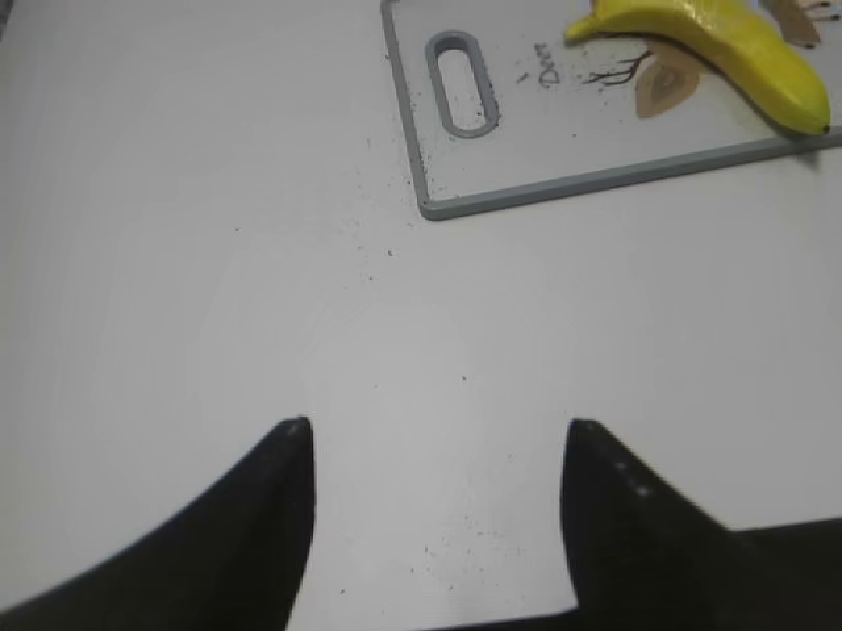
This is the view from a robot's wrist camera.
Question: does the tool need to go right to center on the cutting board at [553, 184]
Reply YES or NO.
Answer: YES

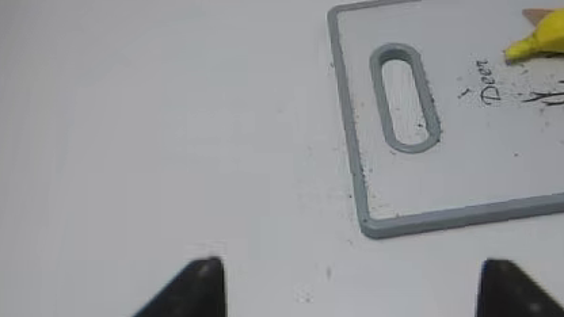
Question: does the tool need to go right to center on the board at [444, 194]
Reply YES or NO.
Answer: YES

